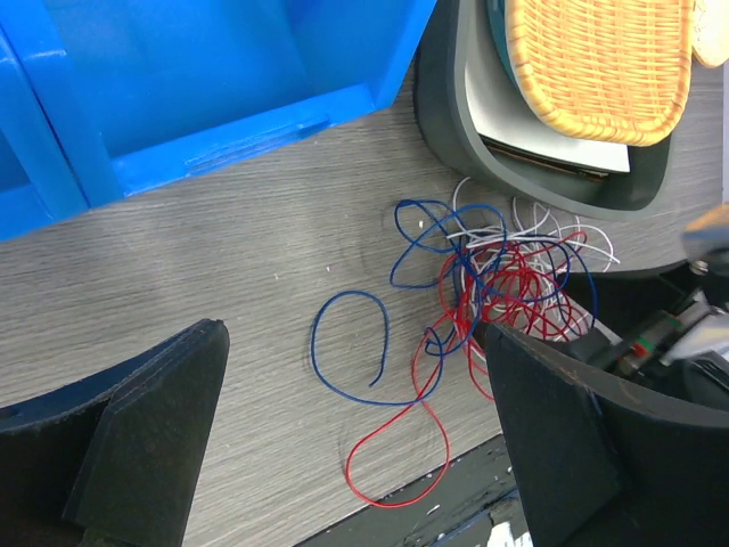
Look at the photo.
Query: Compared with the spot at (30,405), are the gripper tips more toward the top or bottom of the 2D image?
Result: Top
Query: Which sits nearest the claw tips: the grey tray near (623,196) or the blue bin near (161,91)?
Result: The blue bin
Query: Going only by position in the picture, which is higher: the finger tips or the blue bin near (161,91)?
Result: The blue bin near (161,91)
